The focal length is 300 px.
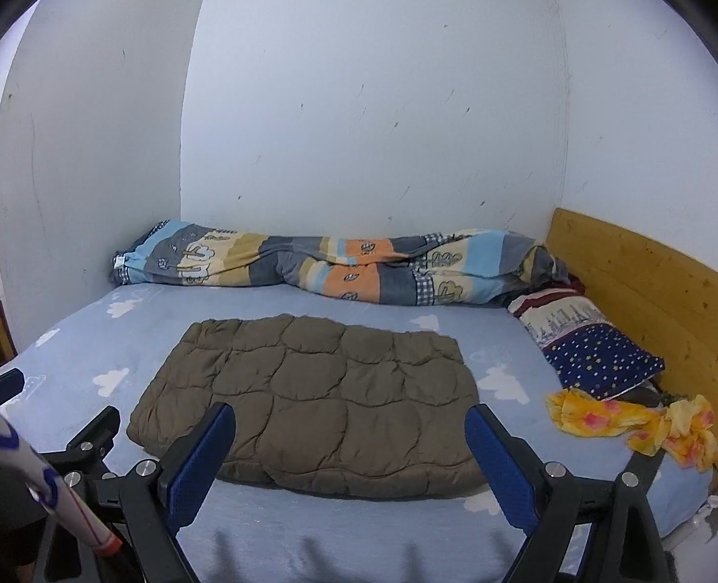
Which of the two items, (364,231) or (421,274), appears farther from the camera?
(364,231)

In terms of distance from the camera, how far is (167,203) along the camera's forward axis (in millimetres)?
1238

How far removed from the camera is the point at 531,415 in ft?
1.621

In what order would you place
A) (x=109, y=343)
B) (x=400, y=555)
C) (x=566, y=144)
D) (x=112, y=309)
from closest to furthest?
(x=400, y=555) < (x=109, y=343) < (x=112, y=309) < (x=566, y=144)

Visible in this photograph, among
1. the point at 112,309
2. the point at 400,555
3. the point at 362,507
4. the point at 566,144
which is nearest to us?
the point at 400,555

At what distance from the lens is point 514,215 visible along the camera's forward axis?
131.1cm

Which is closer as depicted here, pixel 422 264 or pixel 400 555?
pixel 400 555

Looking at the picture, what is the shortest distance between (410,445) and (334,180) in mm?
1216

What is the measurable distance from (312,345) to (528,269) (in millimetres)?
786

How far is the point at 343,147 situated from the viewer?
49.36 inches

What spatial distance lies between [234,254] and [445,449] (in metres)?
0.936

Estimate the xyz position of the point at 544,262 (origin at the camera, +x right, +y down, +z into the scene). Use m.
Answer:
(0.616, -0.110, 0.861)

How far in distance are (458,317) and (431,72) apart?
1.108m

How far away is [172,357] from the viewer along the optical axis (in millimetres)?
439

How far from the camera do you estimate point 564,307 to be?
830mm

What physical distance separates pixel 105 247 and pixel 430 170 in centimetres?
141.4

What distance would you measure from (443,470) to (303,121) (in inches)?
54.97

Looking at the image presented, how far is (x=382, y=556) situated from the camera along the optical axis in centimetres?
25.0

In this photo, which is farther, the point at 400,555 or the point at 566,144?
the point at 566,144

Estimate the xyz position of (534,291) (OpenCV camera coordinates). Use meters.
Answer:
(0.638, -0.014, 0.958)

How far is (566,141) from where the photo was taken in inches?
44.44

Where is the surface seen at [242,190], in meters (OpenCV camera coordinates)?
(-0.563, -0.510, 1.341)

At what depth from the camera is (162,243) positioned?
3.225ft
